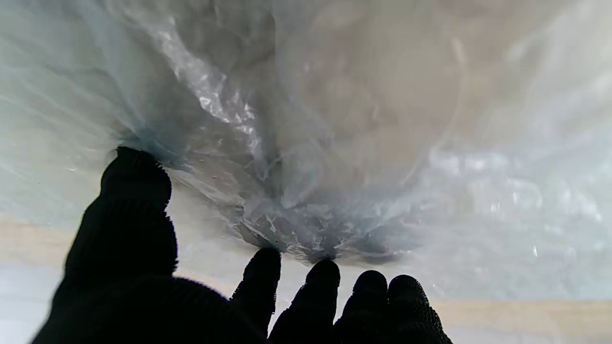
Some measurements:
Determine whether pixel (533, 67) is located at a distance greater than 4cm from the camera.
yes
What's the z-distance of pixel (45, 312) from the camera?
35.5cm
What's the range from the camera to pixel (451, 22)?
5.4cm
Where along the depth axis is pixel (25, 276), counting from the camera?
37.1cm
